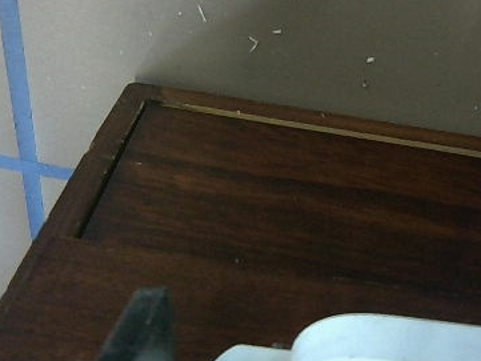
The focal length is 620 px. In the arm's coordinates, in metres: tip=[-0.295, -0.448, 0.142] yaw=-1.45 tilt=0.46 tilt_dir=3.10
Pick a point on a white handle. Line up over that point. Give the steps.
White handle: at (435, 360)
Where the gripper would land: (369, 20)
Gap right in the picture ≈ 0.022 m
Gap up in the picture ≈ -0.018 m
Picture right, in the arm's axes = (cos(yaw), sin(yaw)) = (cos(-1.45), sin(-1.45)) = (0.121, -0.993)
Picture up, in the arm's axes = (-sin(yaw), cos(yaw)) = (0.993, 0.121)
Move = gap right · picture right + gap up · picture up = 0.022 · (0.121, -0.993) + (-0.018) · (0.993, 0.121) = (-0.015, -0.024) m
New position = tip + move = (-0.295, -0.448) + (-0.015, -0.024) = (-0.310, -0.472) m
Length of the move = √((-0.015)² + (-0.024)²) = 0.028 m
Lined up before the move (within 0.02 m)? 0.028 ≥ 0.02, so no
